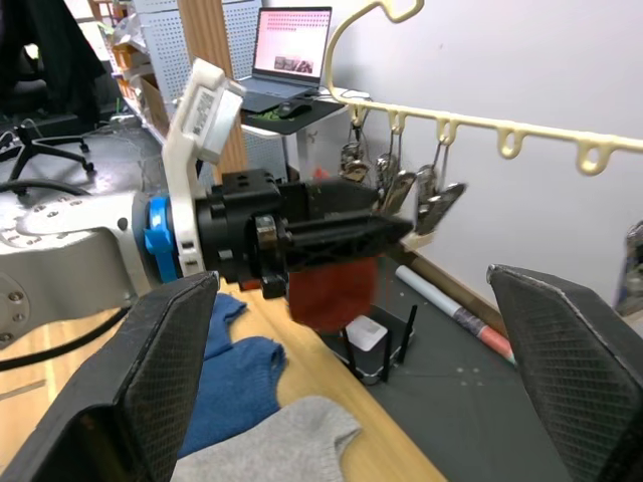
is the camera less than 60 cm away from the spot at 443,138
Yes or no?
Yes
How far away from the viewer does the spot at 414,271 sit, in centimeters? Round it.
141 cm
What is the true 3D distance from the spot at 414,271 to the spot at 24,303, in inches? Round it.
51 in
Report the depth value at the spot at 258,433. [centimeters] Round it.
33 cm
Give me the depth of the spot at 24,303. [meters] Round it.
0.19 m
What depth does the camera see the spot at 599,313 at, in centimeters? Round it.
7 cm
